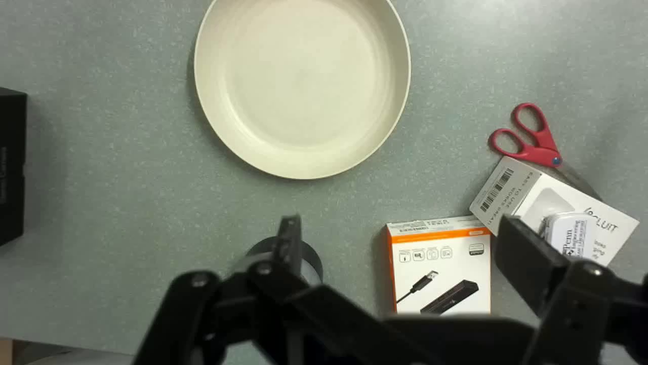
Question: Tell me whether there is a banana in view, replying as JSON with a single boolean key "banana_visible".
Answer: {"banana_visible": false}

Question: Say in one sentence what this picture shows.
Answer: It shows a grey tabletop seen from above a black gripper, with a pale round dish, red-handled scissors and some small product boxes on it.

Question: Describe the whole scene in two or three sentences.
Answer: A round cream-coloured plate or shallow dish sits on a speckled grey surface, with red-handled scissors and a couple of mostly white boxes to its lower right. One of the boxes has an orange stripe and a picture of a black device with a cable. Black gripper parts reach in along the bottom, and part of a black box shows at the left edge.

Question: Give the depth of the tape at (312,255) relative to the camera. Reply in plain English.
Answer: The camera is 20.1 in from the tape at (312,255).

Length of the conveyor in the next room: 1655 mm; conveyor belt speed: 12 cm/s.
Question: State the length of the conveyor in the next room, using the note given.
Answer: 1655 mm

